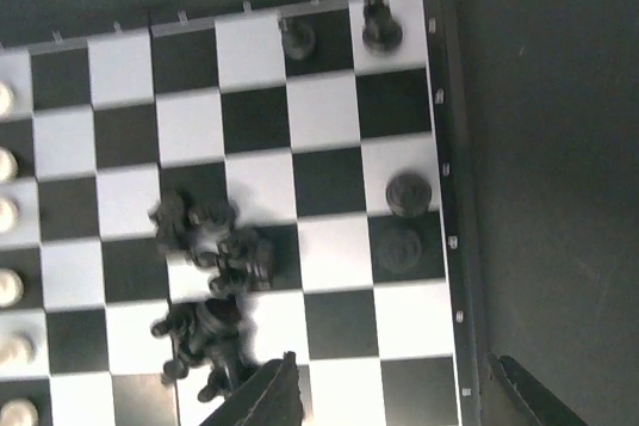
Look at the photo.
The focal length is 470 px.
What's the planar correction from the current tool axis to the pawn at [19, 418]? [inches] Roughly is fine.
You'd move 7 inches to the left and 4 inches down.
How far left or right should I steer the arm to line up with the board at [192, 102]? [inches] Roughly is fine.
Around 4 inches to the left.
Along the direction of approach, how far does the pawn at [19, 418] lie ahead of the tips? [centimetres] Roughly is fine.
The pawn at [19, 418] is 8 centimetres ahead.
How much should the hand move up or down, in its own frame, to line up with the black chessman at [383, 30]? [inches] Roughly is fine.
Go 2 inches up.
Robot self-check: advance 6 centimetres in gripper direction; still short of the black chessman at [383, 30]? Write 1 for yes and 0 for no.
1
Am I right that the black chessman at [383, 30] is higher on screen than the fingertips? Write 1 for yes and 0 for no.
1.
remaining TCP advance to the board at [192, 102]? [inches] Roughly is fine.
Roughly 6 inches.
